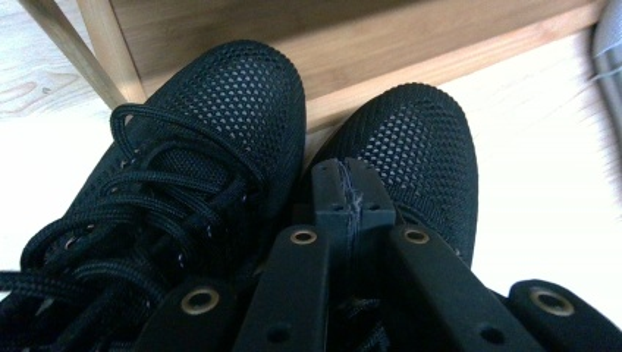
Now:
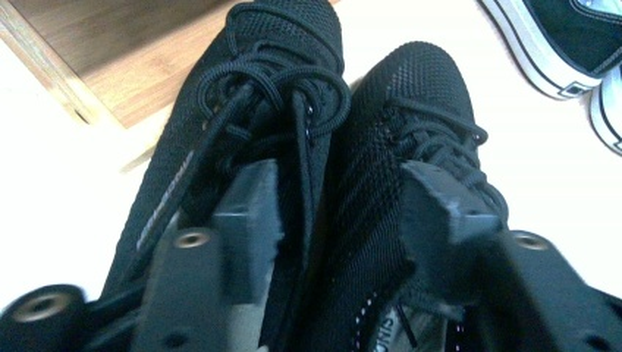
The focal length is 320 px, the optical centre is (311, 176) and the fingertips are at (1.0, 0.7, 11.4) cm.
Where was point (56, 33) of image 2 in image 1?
[136, 28]
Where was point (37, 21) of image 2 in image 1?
[123, 13]
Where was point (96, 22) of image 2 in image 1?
[176, 25]
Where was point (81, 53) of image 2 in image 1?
[152, 55]
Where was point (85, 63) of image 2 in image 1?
[152, 67]
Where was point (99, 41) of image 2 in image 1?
[171, 46]
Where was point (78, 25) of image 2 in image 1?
[157, 25]
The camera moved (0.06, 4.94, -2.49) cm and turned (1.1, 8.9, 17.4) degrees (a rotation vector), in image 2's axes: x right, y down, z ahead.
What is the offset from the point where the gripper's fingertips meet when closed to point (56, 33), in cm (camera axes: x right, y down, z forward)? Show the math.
Match in image 1: (136, 28)
Lens distortion: small
Without the rotation = (136, 28) rotated by (-1.1, -8.9, -17.4) degrees = (26, 92)
Disparity in y = 92 - 33 = 59 px
Pixels from centre = 92 - 176 = -84 px
Depth = (focal length · move down - pixels from centre · move ahead) / disparity = (320 · 4.94 - (-84) · (-2.49)) / 59 = (1580.8 - 209.16) / 59 = 1371.64 / 59 = 23.2 cm
Right of the camera ≈ -18.7 cm
Down from the camera ≈ -10.5 cm
From the fingertips = (right, down, depth) - fingertips = (-18.7, -10.5, 23.2) - (1.0, 0.7, 11.4) = (-19.7, -11.2, 11.8) cm
Between the fingers? no
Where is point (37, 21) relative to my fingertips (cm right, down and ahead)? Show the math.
Match in image 1: (123, 13)
Lens distortion: small
Without the rotation = (123, 13) rotated by (-1.1, -8.9, -17.4) degrees = (5, 79)
Disparity in y = 79 - 21 = 58 px
Pixels from centre = 79 - 176 = -97 px
Depth = (focal length · move down - pixels from centre · move ahead) / disparity = (320 · 4.94 - (-97) · (-2.49)) / 58 = (1580.8 - 241.53) / 58 = 1339.27 / 58 = 23.1 cm
Right of the camera ≈ -20.0 cm
Down from the camera ≈ -11.3 cm
From the fingertips = (right, down, depth) - fingertips = (-20.0, -11.3, 23.1) - (1.0, 0.7, 11.4) = (-21.0, -12.0, 11.7) cm
Between the fingers? no
